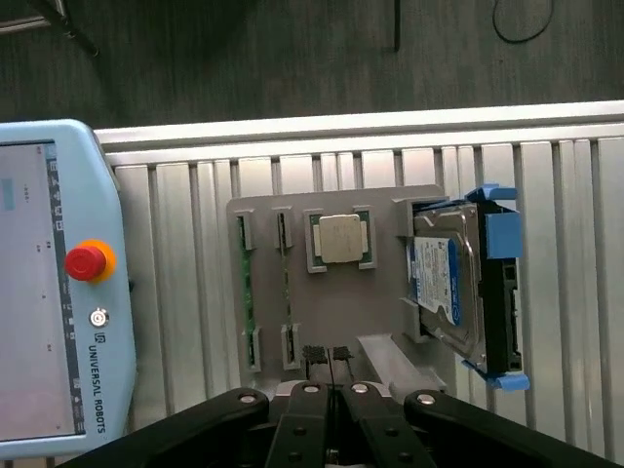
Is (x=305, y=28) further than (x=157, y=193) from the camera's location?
Yes

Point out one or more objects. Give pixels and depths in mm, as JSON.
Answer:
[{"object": "hard drive", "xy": [444, 283], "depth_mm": 276}, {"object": "gray holder", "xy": [331, 297], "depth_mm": 368}, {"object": "silver processor chip", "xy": [338, 239], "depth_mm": 354}, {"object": "ram", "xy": [246, 293], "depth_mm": 350}]

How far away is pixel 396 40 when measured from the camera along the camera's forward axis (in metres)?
1.219

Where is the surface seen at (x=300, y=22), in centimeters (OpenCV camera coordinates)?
(-3.3, -68.9, 121.8)

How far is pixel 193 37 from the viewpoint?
3.956 feet

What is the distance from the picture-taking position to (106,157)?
0.367m

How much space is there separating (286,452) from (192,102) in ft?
4.190

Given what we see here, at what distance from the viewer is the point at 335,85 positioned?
48.11 inches

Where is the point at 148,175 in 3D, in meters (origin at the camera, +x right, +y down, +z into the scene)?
(-0.159, -0.062, 0.373)

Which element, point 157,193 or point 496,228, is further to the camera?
point 157,193

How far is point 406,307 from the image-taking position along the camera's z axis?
357mm

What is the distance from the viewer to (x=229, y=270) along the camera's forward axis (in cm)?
37.2

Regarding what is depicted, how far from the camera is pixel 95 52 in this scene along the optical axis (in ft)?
3.882

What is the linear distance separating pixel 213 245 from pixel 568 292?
1.171ft

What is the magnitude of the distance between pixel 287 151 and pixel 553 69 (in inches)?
51.08

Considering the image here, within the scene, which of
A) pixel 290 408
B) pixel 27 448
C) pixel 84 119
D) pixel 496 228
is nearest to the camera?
pixel 290 408

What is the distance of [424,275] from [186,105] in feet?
3.626

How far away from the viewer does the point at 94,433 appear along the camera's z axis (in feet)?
1.109
